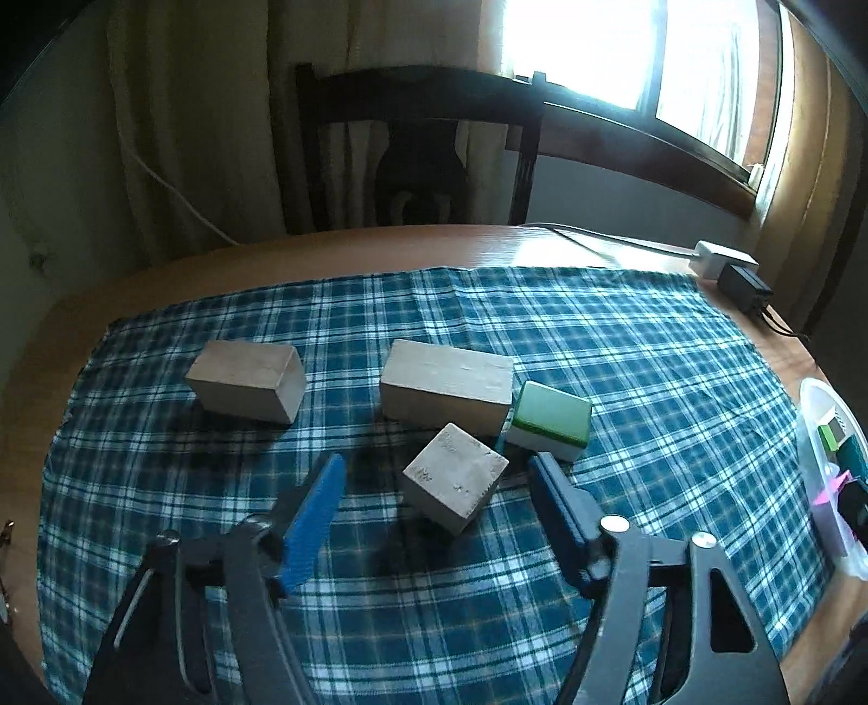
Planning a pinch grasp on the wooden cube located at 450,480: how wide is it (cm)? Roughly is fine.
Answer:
About 3 cm
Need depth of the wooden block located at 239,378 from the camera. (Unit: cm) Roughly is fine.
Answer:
About 14 cm
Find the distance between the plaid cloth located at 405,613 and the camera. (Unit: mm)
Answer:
About 104 mm
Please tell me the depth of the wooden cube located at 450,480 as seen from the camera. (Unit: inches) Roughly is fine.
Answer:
About 5 in
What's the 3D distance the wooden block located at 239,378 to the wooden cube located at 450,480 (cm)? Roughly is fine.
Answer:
About 11 cm
